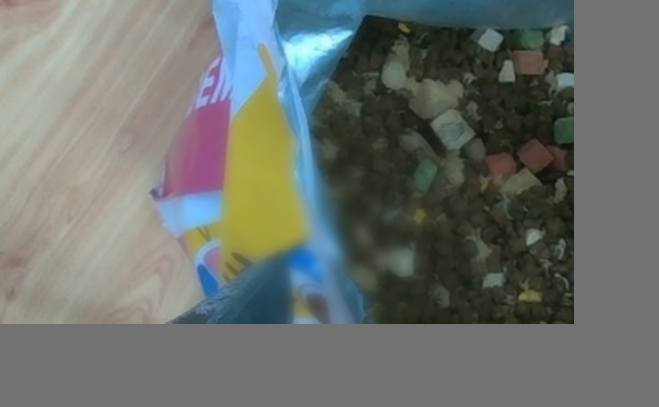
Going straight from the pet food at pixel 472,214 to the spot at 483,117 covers 2 inches.
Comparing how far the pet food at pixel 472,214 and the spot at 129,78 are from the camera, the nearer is the pet food at pixel 472,214.
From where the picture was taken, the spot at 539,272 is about 13 inches away.
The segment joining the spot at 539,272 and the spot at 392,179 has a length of 3 inches.
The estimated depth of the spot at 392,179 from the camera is 14 inches.
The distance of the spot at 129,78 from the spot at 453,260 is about 10 inches.
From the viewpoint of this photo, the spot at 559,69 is 13 inches away.
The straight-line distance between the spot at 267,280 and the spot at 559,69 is 10 inches.
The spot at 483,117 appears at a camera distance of 13 inches.
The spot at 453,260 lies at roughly 13 inches from the camera.
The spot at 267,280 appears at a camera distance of 5 inches.
